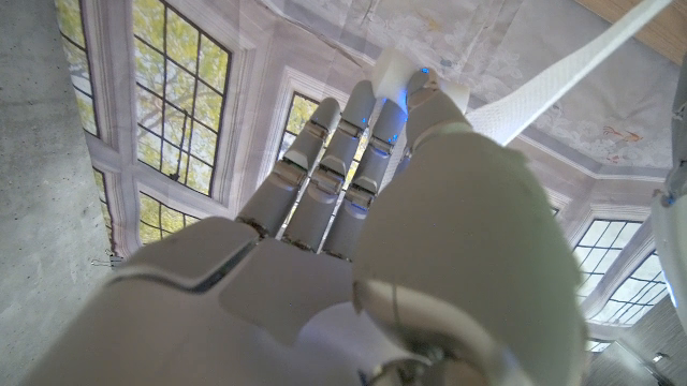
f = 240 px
Estimate the camera's range to the surface at column 626, row 276. Give it in cm.
Answer: approx. 65.4 centimetres
how far is it the surface at column 244, row 131 to the surface at column 279, row 128
Give it in cm.
Answer: approx. 7.0 centimetres
How far away from the viewer does the surface at column 507, row 79 sit in cm?
Answer: approx. 44.1 centimetres
How far from the camera would you say the surface at column 279, row 128 is in cm?
Answer: approx. 45.8 centimetres
Which one is less deep in the scene, the surface at column 286, row 91 or the surface at column 609, row 276?
Answer: the surface at column 286, row 91
